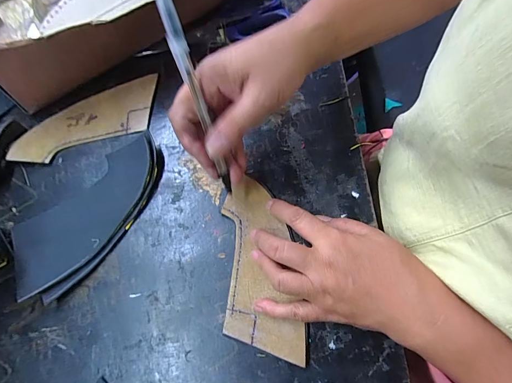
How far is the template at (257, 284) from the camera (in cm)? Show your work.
Edge pixels: (262, 185), (264, 351)
Real size: about 15.5 cm
Apparent size = sqrt((264 - 262)^2 + (351 - 185)^2) = 166 px
Focal length: about 300 px
Depth = focal length * real size / apparent size = 300 * 15.5 / 166 = 28.0 cm
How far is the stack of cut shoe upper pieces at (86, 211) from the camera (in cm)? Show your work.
Edge pixels: (14, 278), (156, 168)
Real size: about 17.7 cm
Apparent size = sqrt((156 - 14)^2 + (278 - 168)^2) = 180 px
Depth = focal length * real size / apparent size = 300 * 17.7 / 180 = 29.5 cm
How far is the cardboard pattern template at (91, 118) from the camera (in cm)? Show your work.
Edge pixels: (8, 150), (153, 100)
Real size: about 17.3 cm
Apparent size = sqrt((153 - 8)^2 + (150 - 100)^2) = 153 px
Depth = focal length * real size / apparent size = 300 * 17.3 / 153 = 33.9 cm
